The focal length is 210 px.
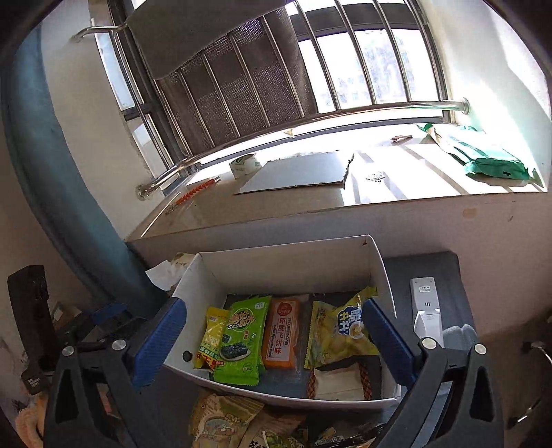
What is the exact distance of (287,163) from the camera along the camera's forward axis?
0.581 m

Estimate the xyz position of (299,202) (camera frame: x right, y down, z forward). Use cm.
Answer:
(5.1, -6.8, 39.0)

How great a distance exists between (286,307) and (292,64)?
70.7cm

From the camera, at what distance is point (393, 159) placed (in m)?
0.406

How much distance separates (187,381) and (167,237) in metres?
0.355

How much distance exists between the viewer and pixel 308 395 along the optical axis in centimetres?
22.2

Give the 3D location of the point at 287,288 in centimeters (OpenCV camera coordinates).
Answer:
(2.6, 8.6, 35.7)

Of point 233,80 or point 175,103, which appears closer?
point 233,80

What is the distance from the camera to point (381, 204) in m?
0.304

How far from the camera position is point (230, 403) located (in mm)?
186

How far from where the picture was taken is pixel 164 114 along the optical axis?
0.797 m

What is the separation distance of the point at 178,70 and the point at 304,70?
49.2cm

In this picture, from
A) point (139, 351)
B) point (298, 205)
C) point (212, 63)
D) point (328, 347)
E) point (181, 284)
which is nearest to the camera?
point (139, 351)

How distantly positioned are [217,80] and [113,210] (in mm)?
597

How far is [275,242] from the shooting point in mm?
406

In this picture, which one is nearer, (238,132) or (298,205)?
(298,205)

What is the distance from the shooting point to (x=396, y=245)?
341mm

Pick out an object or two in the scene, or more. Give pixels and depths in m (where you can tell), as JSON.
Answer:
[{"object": "green bag", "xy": [489, 160]}, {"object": "yellow chips bag", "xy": [339, 331], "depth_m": 0.237}, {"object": "cardboard sheet", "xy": [296, 174], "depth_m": 0.492}, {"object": "orange flying-cake pack", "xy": [281, 336], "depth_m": 0.301}, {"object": "white remote", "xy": [426, 310], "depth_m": 0.233}]
